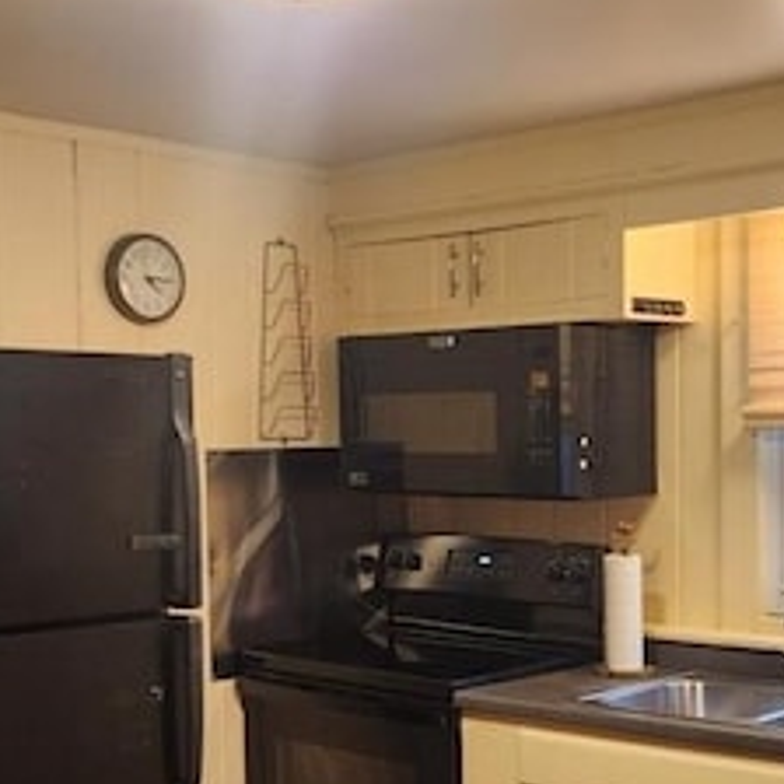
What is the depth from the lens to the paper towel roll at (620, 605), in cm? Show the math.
Edge pixels: (622, 550), (622, 674)
Real size parallel to the image plane ~ 30.3 cm
Size in the image = 674 - 550 = 124 px
Focal length ~ 1480 px
Distance from the camera = focal length * real size / size in the image = 1480 * 30.3 / 124 = 361.6 cm
